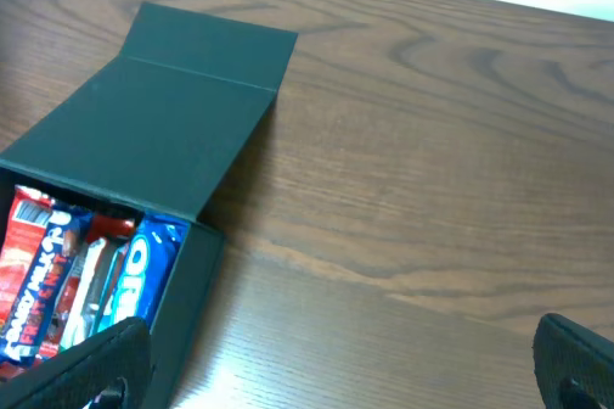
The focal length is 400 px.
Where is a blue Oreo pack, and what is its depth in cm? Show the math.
Position in the image: (161, 233)
Edges: (122, 269), (163, 285)
Size in pixels = sqrt((163 - 122)**2 + (285 - 269)**2) = 44 px
True size ~ 3.6 cm
Depth = focal length * true size / size in pixels = 400 * 3.6 / 44 = 32.7 cm
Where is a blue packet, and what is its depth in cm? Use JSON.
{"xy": [26, 326], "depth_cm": 32.1}
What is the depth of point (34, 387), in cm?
6.3
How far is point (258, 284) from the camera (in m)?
0.391
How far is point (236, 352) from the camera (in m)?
0.378
